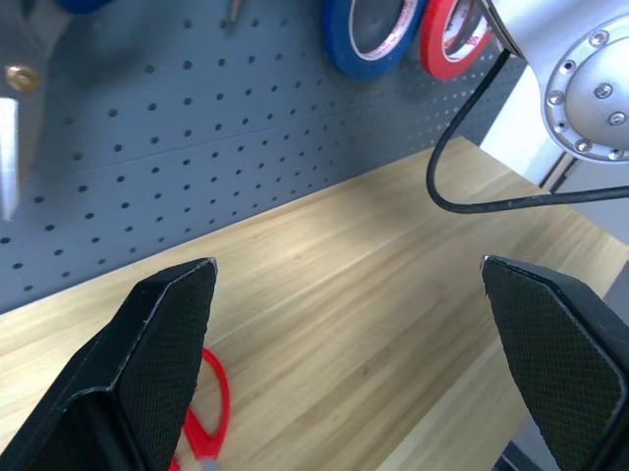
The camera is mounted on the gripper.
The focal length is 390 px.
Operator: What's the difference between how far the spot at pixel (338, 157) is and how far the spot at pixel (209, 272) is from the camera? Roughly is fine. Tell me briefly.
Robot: Something like 13in.
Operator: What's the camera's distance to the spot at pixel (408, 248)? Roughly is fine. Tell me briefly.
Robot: Estimated at 17in.
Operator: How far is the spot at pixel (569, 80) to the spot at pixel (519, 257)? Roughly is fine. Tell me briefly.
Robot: 13in
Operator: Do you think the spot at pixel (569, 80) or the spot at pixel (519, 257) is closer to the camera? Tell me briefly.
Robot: The spot at pixel (569, 80) is nearer.
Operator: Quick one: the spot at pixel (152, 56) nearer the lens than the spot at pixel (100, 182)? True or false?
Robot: true
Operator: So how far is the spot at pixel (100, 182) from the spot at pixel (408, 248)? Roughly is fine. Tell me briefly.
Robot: About 12in, straight-line.
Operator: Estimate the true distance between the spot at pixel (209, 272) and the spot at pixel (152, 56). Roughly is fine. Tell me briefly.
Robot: roughly 7in
